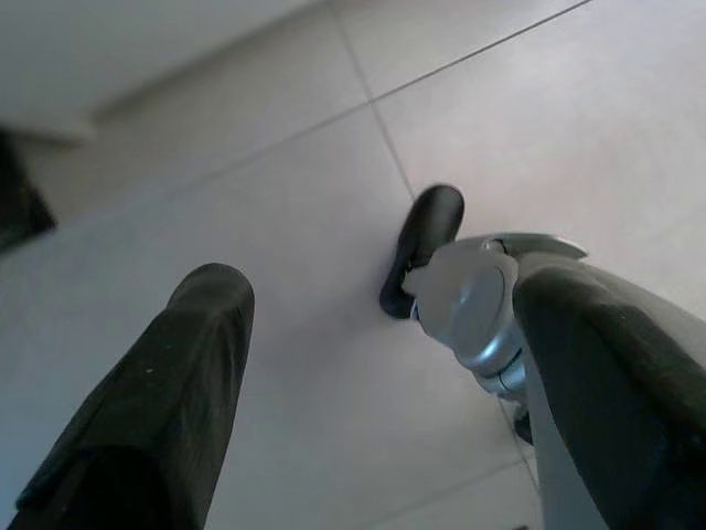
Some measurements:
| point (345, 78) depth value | 56.8 centimeters |
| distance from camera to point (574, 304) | 7.9 centimeters |
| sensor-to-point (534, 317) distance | 9.5 centimeters |
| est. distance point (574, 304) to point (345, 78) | 54.7 centimeters |
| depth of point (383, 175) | 58.5 centimeters |
